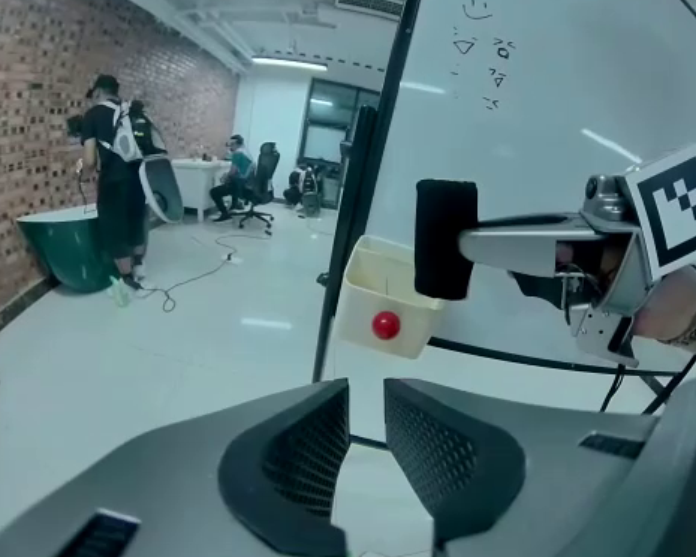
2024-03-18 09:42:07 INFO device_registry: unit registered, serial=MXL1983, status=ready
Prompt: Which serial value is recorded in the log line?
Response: The recorded serial value is MXL1983.

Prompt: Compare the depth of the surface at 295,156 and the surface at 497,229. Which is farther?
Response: the surface at 295,156

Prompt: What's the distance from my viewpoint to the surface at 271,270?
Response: roughly 2.14 metres

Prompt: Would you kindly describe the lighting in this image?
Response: The scene is brightly lit, with a cool, slightly greenish tint.

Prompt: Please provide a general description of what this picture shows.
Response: The picture shows a gripper's jaws in the foreground facing a whiteboard with a cream container and a red ball-like object, while another mechanical gripper appears at the right and several people are in the room behind.

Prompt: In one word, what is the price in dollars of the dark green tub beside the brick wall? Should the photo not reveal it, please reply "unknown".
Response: Unknown

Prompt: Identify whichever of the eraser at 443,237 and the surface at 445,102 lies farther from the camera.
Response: the surface at 445,102

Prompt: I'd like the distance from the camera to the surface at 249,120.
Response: roughly 3.35 metres

